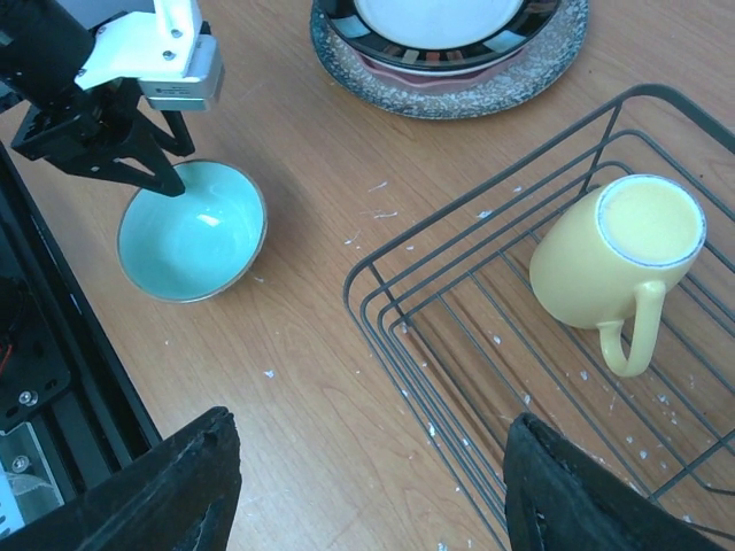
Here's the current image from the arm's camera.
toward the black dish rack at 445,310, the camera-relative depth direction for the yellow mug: farther
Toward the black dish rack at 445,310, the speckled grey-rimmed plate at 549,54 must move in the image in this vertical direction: down.
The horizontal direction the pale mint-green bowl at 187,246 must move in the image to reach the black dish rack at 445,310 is right.
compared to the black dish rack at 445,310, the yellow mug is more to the right in this shot.
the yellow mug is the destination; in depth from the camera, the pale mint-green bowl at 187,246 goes closer
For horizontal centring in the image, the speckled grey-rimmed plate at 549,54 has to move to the left.
